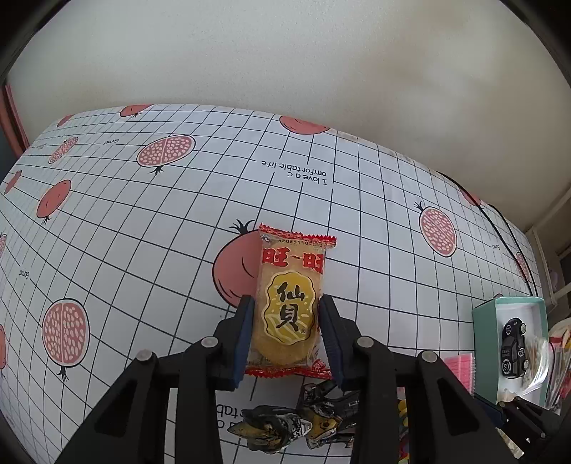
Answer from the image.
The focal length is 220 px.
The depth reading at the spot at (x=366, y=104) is 28.0 centimeters.
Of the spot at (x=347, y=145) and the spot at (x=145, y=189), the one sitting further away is the spot at (x=347, y=145).
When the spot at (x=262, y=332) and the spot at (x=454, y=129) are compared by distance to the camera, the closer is the spot at (x=262, y=332).
